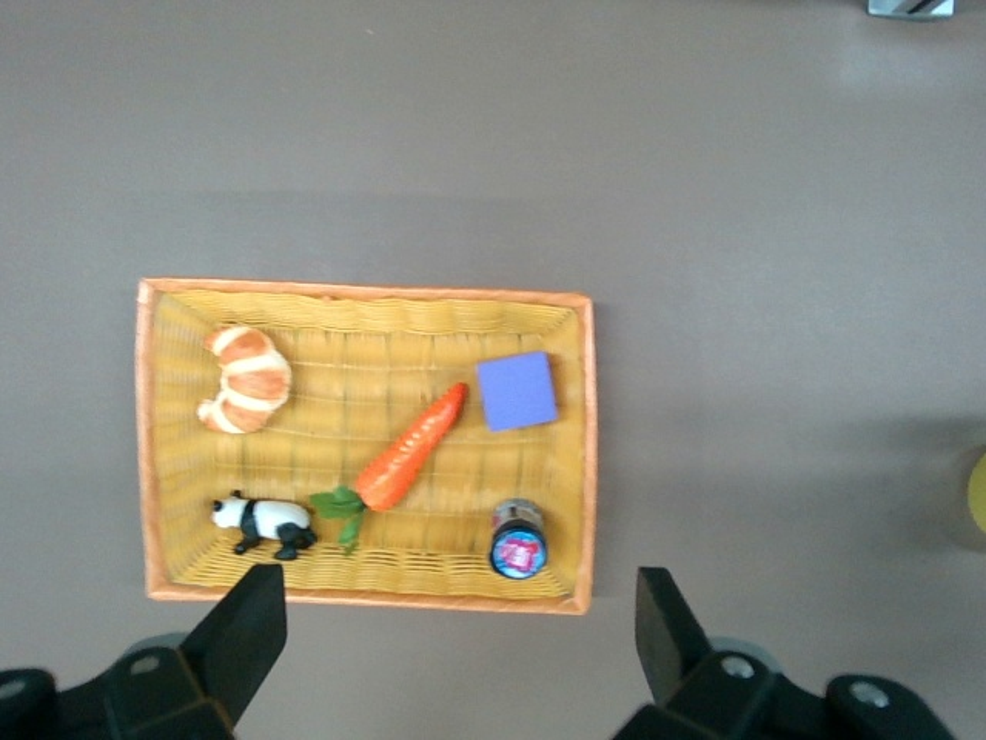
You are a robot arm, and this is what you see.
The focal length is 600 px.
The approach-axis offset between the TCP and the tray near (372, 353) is 41 cm.
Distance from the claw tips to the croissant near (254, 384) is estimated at 42 cm.
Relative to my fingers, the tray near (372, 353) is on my left.
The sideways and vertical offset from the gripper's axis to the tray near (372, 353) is 11 cm to the left and 5 cm up.
